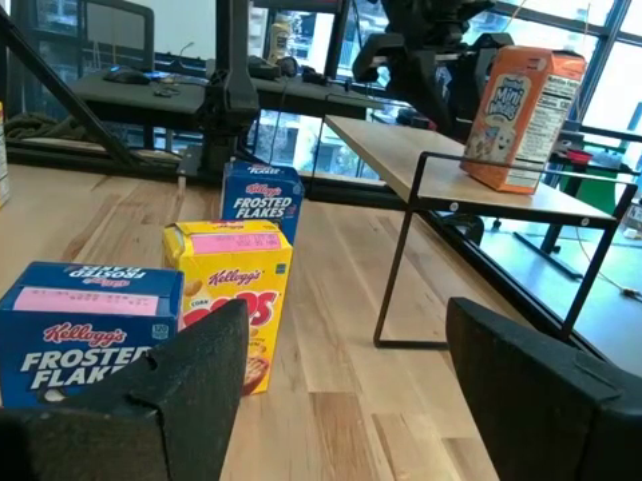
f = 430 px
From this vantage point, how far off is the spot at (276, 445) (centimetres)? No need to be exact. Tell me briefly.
From the lens, the spot at (276, 445) is about 28 cm away.
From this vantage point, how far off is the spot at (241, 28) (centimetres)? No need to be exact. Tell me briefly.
From the lens, the spot at (241, 28) is about 64 cm away.
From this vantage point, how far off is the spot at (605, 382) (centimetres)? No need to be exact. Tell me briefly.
From the lens, the spot at (605, 382) is about 6 cm away.
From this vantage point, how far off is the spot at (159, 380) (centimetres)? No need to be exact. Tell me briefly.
From the lens, the spot at (159, 380) is about 6 cm away.
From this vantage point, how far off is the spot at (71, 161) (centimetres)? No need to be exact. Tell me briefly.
From the lens, the spot at (71, 161) is about 68 cm away.
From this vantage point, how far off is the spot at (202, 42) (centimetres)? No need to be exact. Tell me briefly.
From the lens, the spot at (202, 42) is about 310 cm away.
